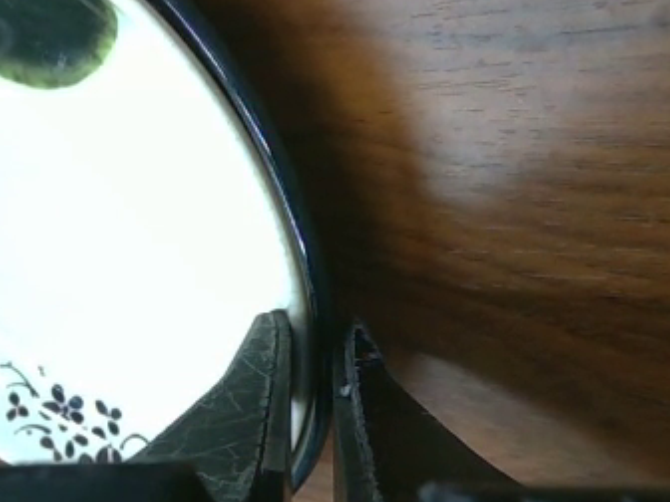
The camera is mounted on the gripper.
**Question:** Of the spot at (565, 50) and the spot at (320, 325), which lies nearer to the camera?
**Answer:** spot at (565, 50)

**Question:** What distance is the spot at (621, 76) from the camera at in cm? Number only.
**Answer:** 11.0

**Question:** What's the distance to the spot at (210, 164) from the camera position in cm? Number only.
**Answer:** 14.9

